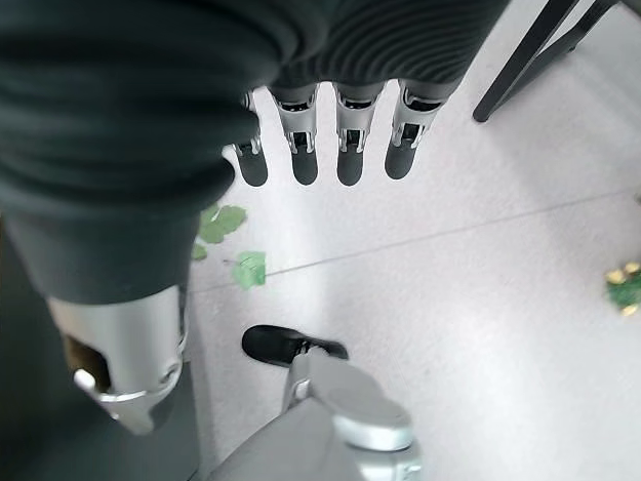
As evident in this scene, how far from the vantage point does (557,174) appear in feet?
2.132

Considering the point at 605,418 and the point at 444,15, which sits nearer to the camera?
the point at 444,15

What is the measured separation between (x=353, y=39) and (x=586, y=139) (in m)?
0.803

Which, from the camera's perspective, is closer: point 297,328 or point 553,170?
point 297,328

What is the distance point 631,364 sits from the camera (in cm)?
54.5

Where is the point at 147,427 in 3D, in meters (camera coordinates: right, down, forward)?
(-0.057, 0.061, 0.101)

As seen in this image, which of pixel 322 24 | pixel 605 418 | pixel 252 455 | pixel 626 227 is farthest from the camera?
pixel 626 227

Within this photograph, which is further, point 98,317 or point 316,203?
point 316,203

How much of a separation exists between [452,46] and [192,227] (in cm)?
7.3

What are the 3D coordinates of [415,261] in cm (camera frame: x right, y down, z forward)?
(17.6, 3.9, 60.8)

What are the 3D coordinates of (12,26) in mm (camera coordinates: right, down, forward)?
(-38, -27, 39)

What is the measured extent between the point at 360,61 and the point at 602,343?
2.294 feet

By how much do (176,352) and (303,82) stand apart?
8.2 cm

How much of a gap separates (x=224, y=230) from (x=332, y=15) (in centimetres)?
61.4

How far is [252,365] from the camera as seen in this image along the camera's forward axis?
0.570 m

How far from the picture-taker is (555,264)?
598 mm

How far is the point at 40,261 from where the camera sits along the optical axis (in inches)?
2.29

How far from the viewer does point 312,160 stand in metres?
0.184

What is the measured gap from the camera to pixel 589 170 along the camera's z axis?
65.1cm

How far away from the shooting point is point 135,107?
1.85 inches

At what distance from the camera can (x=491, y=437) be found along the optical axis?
52.0cm

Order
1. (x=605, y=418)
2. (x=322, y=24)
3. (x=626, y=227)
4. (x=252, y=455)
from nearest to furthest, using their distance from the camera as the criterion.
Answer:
(x=322, y=24), (x=252, y=455), (x=605, y=418), (x=626, y=227)

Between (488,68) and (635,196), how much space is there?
379 millimetres
